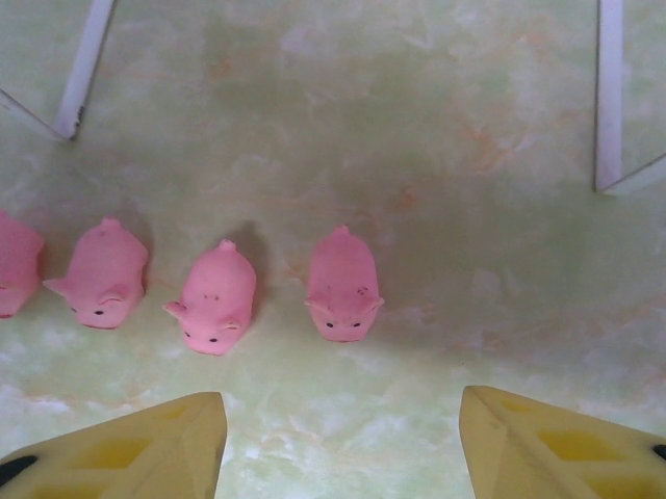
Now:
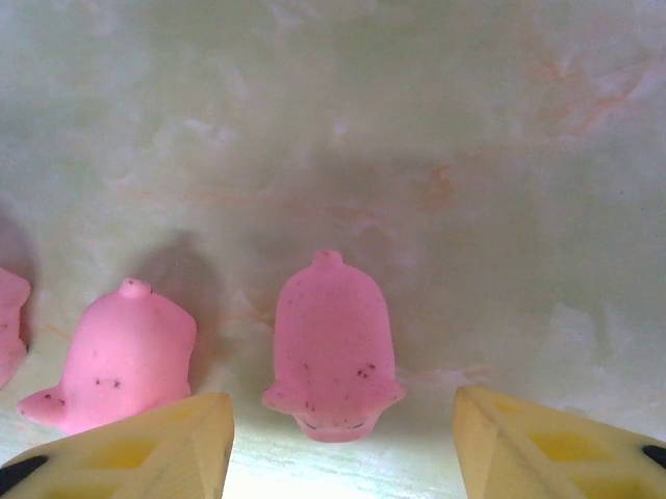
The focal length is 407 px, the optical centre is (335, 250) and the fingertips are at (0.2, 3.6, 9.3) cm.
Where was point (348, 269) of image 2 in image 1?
[352, 237]
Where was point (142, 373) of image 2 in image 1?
[231, 293]
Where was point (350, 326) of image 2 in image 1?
[354, 266]
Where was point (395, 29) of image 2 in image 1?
[380, 107]
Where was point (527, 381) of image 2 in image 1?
[459, 314]
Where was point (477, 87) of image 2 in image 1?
[427, 141]
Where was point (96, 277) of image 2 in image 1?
[191, 248]
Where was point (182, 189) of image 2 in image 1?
[248, 196]
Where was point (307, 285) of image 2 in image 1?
[329, 243]
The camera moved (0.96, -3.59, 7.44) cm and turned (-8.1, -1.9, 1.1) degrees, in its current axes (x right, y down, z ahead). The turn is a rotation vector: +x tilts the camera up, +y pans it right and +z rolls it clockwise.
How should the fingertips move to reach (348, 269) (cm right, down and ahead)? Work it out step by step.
Same point in image 1: (352, 237)
Lens distortion: small
With the camera's turn undone = (352, 237) rotated by (8.1, 1.9, -1.1) degrees = (365, 178)
Disparity in y = 178 - 269 = -91 px
Pixels from centre = 178 - 250 = -72 px
Depth = (focal length * move down - pixels from centre * move ahead) / disparity = (407 * (-3.59) - (-72) * 7.44) / (-91) = (-1461.13 - (-535.68)) / (-91) = -925.45 / (-91) = 10.2 cm
Right of the camera = (x - centre x) * depth / focal length = (348 - 335) * 10.2 / 407 = 0.3 cm
Down from the camera = (y - centre y) * depth / focal length = (269 - 250) * 10.2 / 407 = 0.5 cm
Offset = (right, down, depth) - fingertips = (0.3, 0.5, 10.2) - (0.2, 3.6, 9.3) = (0.1, -3.1, 0.9) cm
Would the fingertips close on that exact spot? no
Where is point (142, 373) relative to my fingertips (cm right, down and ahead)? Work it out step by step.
Same point in image 1: (231, 293)
Lens distortion: small
With the camera's turn undone = (231, 293) rotated by (8.1, 1.9, -1.1) degrees = (246, 237)
Disparity in y = 237 - 373 = -136 px
Pixels from centre = 237 - 250 = -13 px
Depth = (focal length * move down - pixels from centre * move ahead) / disparity = (407 * (-3.59) - (-13) * 7.44) / (-136) = (-1461.13 - (-96.72)) / (-136) = -1364.41 / (-136) = 10.0 cm
Right of the camera = (x - centre x) * depth / focal length = (142 - 335) * 10.0 / 407 = -4.7 cm
Down from the camera = (y - centre y) * depth / focal length = (373 - 250) * 10.0 / 407 = 3.0 cm
Offset = (right, down, depth) - fingertips = (-4.7, 3.0, 10.0) - (0.2, 3.6, 9.3) = (-4.9, -0.6, 0.7) cm
Would the fingertips close on that exact spot? maybe
